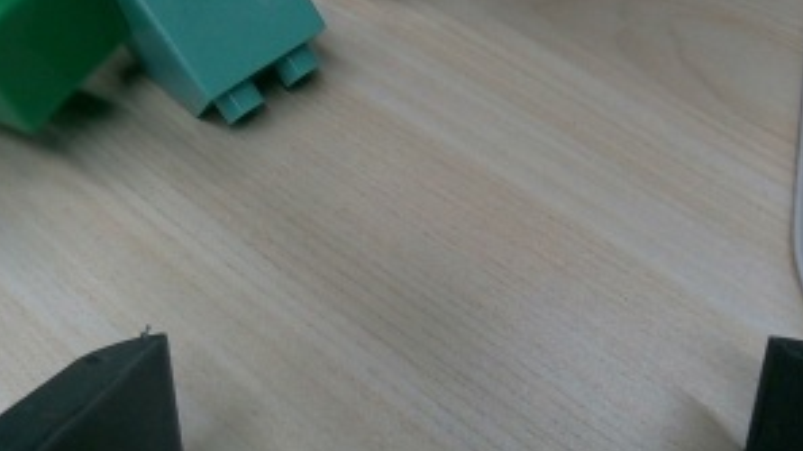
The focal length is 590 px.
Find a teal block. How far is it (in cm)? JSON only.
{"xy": [214, 39], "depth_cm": 11.9}
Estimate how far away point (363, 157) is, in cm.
12.6
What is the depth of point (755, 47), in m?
0.14
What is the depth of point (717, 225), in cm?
11.9
